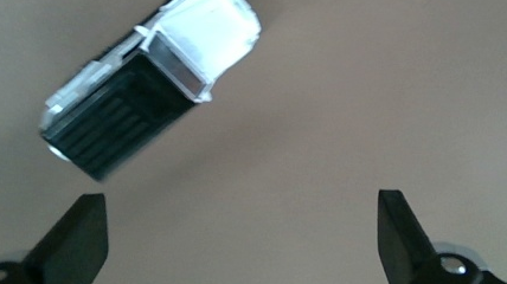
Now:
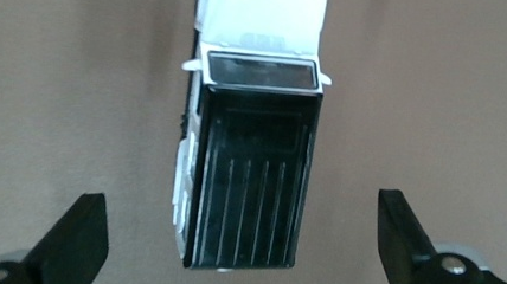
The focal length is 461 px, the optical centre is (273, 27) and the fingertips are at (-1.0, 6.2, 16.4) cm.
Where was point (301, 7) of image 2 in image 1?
[225, 48]
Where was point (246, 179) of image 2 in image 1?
[119, 114]
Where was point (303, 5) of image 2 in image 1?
[228, 48]
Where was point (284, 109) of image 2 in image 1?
[170, 96]
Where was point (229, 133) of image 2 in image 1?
[130, 83]
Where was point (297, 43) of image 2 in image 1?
[208, 65]
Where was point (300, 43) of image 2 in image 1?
[209, 66]
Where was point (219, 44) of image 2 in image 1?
[167, 31]
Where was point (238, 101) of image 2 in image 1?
[151, 70]
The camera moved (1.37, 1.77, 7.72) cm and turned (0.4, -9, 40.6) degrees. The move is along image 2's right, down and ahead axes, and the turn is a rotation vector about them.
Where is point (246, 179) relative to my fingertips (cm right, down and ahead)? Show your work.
In image 1: (119, 114)
Lens distortion: small
Corrected for the turn = (119, 114) rotated by (-0.4, 9, -40.6) degrees = (281, 168)
Shift in x = 281 - 246 = 35 px
Pixels from centre = 281 - 273 = 8 px
Depth = (focal length × move right - pixels from centre × move ahead) / shift = (461 × 1.37 - 8 × 7.72) / 35 = (631.57 - 61.76) / 35 = 569.81 / 35 = 16.3 cm
Right of the camera = (x - centre x) × depth / focal length = (246 - 273) × 16.3 / 461 = -1.0 cm
Down from the camera = (y - centre y) × depth / focal length = (179 - 27) × 16.3 / 461 = 5.4 cm
From the fingertips = (right, down, depth) - fingertips = (-1.0, 5.4, 16.3) - (-1.0, 6.2, 16.4) = (0.0, -0.8, -0.1) cm
Is that point where the fingertips would close? yes
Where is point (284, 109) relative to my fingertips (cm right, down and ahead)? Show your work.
In image 1: (170, 96)
Lens distortion: small
Corrected for the turn = (170, 96) rotated by (-0.4, 9, -40.6) degrees = (308, 124)
Shift in x = 308 - 284 = 24 px
Pixels from centre = 308 - 273 = 35 px
Depth = (focal length × move right - pixels from centre × move ahead) / shift = (461 × 1.37 - 35 × 7.72) / 24 = (631.57 - 270.2) / 24 = 361.37 / 24 = 15.1 cm
Right of the camera = (x - centre x) × depth / focal length = (284 - 273) × 15.1 / 461 = 0.4 cm
Down from the camera = (y - centre y) × depth / focal length = (109 - 27) × 15.1 / 461 = 2.7 cm
From the fingertips = (right, down, depth) - fingertips = (0.4, 2.7, 15.1) - (-1.0, 6.2, 16.4) = (1.4, -3.5, -1.3) cm
Is that point where the fingertips would close? no
